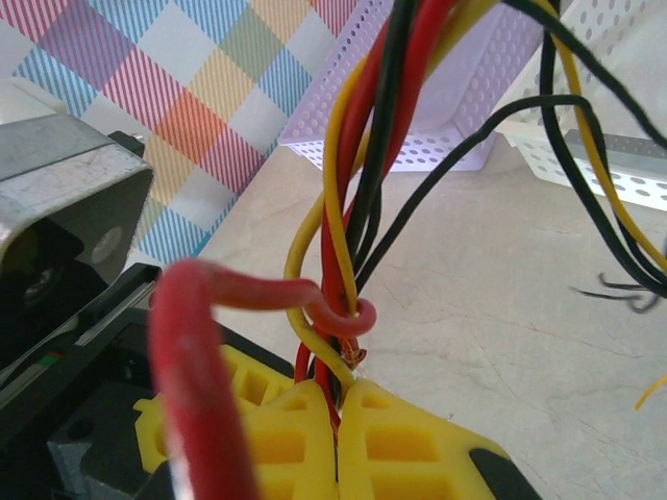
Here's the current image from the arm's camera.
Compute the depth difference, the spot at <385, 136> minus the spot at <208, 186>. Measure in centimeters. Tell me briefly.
My estimate is -64.5 cm.

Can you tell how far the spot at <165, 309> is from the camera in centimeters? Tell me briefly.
The spot at <165, 309> sits about 4.2 cm away.

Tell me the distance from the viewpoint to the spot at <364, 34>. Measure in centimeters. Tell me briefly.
About 57.6 cm.

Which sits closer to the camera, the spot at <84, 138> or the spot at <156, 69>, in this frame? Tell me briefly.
Going with the spot at <84, 138>.

